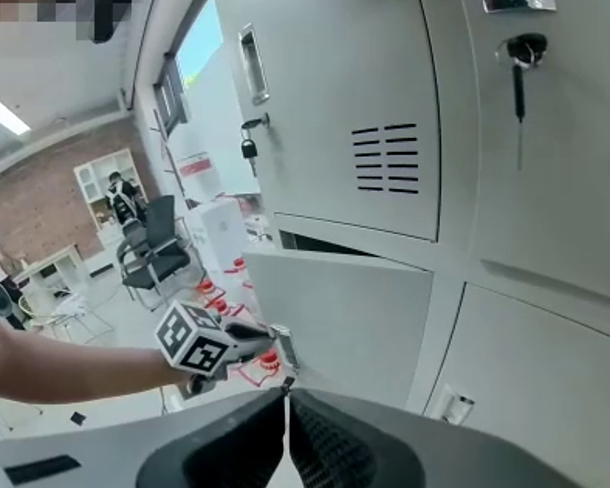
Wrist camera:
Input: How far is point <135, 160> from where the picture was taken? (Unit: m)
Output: 3.52
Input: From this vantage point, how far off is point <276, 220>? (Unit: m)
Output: 0.40
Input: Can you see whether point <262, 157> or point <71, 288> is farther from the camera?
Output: point <71, 288>
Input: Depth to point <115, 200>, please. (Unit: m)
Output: 2.48
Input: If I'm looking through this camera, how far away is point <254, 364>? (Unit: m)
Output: 0.73
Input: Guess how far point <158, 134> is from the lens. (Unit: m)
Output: 3.06
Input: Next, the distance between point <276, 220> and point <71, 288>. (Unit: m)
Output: 4.73
